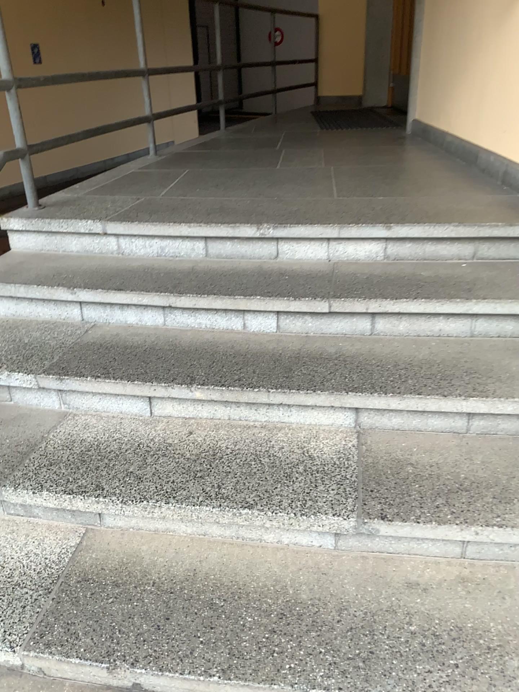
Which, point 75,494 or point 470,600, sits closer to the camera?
point 470,600

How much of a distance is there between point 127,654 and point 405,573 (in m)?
0.64

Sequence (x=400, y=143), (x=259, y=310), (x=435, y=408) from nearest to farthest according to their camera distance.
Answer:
(x=435, y=408) → (x=259, y=310) → (x=400, y=143)

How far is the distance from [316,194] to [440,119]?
1364mm

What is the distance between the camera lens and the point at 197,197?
2.44 m

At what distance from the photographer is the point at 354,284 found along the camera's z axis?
182 centimetres

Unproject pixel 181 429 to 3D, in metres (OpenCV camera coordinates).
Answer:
(-0.22, 0.27, 1.67)

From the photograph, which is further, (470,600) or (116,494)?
(116,494)

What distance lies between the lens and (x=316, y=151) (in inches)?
142

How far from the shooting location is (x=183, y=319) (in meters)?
1.94

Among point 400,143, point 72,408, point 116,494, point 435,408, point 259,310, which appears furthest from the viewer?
point 400,143

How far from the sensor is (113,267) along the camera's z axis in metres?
2.10

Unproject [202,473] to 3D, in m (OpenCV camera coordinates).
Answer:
(-0.15, 0.35, 1.50)

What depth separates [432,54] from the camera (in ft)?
11.2

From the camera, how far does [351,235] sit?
201 centimetres

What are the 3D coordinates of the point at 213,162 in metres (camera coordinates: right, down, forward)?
(-0.26, -1.04, 3.38)

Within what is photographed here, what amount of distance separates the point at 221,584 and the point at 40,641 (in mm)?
404

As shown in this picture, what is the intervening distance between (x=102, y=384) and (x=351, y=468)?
75 centimetres

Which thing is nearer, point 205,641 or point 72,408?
point 205,641

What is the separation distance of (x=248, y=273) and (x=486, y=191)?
1156 millimetres

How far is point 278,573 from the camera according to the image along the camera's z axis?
1.36 metres

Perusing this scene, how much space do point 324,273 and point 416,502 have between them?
0.82 meters

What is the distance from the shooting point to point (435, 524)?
1333mm
